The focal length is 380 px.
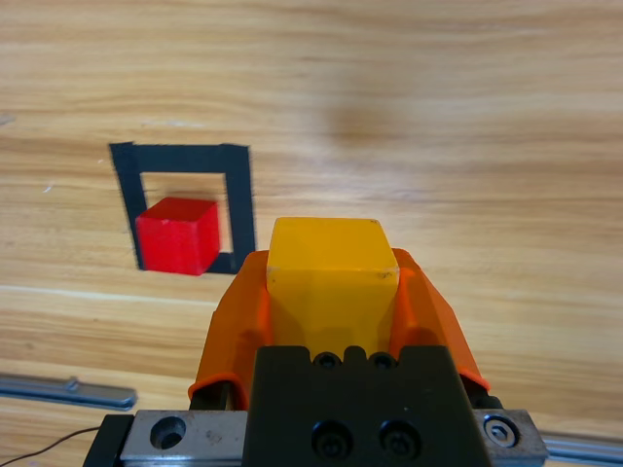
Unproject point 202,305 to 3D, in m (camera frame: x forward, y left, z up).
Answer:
(0.319, 0.091, -0.053)

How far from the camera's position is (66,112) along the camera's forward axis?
25.9 cm

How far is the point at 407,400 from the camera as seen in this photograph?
6.9cm

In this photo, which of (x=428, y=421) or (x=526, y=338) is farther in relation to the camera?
(x=526, y=338)

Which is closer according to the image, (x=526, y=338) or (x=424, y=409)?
(x=424, y=409)

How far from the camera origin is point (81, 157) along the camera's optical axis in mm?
273

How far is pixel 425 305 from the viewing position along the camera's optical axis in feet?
0.346

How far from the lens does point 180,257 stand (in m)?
0.251

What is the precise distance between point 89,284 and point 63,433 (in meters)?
0.229

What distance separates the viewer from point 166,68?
23.7 cm

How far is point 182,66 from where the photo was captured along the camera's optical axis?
23.5 cm

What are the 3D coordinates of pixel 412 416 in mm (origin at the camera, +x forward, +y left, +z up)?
(66, -18, -31)

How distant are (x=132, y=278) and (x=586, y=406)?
39.1 cm

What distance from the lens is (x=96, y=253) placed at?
31.0 centimetres

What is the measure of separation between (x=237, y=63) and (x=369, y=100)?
0.083 meters

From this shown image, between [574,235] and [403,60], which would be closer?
[403,60]

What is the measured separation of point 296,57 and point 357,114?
4.9 centimetres

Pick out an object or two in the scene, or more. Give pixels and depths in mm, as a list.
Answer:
- tape square [238, 184]: 266 mm
- red cube [176, 233]: 244 mm
